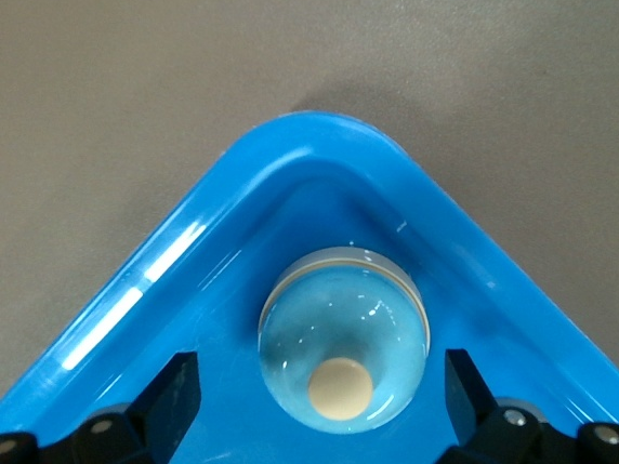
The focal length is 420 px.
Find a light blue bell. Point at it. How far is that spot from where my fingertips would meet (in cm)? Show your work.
Where the fingertips would meet: pixel (321, 358), depth ≈ 16.4 cm
Light blue bell: pixel (344, 360), depth ≈ 12.5 cm
Forward = object depth − fingertip depth = 12.5 − 16.4 = -3.9 cm
Right of the fingertips ≈ 1.0 cm
Down from the fingertips ≈ -1.4 cm
Total distance = √(forward² + right² + down²) = √((-3.9)² + 1.0² + (-1.4)²) = 4.3 cm
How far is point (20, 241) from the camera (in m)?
0.17
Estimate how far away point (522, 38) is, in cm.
14.7
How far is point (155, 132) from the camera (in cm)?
15.6
